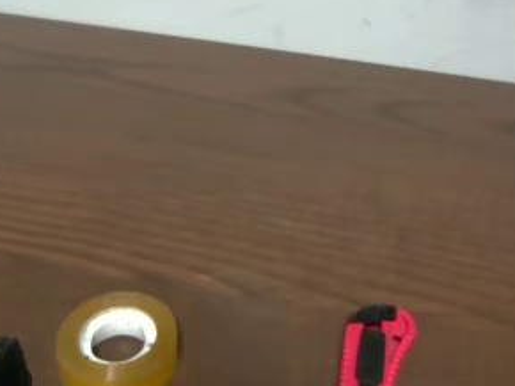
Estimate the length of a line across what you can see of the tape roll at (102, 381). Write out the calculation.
Actual size ≈ 5.5 cm
Edge pixels: (57, 348), (176, 348)
Size in the image = 176 - 57 = 119 px
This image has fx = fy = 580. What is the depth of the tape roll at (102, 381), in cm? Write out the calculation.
Depth = focal length * actual size / size in the image = 580 * 5.5 / 119 = 26.8 cm
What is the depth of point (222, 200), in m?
0.40
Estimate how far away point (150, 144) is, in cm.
44.7
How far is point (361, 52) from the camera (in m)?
0.60
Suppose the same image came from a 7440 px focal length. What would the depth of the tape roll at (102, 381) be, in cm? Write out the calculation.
Depth = focal length * actual size / size in the image = 7440 * 5.5 / 119 = 343.9 cm
